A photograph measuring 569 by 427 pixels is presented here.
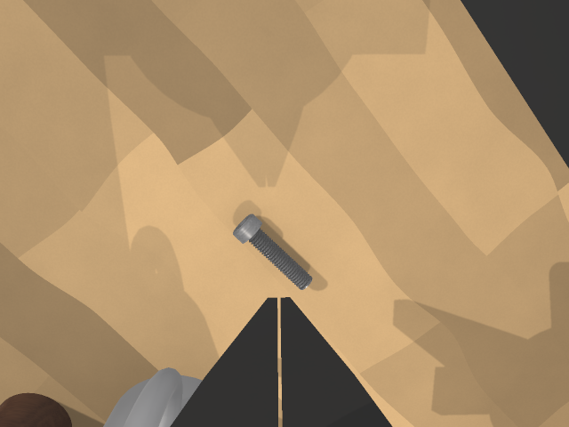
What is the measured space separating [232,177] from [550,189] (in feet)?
0.46

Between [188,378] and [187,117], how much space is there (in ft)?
0.41

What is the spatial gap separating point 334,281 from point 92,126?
0.12m

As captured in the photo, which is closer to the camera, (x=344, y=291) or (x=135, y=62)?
(x=135, y=62)

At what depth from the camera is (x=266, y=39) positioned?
141 millimetres

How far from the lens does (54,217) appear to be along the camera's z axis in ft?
0.51

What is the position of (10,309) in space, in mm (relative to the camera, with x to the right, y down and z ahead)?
(-128, 45, 166)

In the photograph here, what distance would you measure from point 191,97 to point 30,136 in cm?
6.9

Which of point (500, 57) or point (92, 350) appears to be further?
point (92, 350)

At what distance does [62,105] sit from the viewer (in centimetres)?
14.5

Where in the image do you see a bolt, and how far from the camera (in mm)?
(271, 251), 153 mm

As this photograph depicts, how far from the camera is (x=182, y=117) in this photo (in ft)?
0.48

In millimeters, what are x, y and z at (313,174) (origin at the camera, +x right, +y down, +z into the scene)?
(13, -17, 154)

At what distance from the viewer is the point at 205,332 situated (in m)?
0.17

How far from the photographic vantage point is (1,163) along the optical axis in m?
0.15

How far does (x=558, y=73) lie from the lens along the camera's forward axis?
14.7 cm

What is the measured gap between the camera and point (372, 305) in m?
0.17
